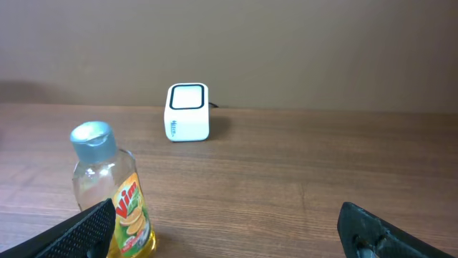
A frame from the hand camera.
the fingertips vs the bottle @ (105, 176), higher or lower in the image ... lower
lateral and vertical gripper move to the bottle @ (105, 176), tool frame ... left by 104 mm and down by 48 mm
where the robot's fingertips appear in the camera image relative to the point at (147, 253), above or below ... above
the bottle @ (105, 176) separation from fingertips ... 146 mm
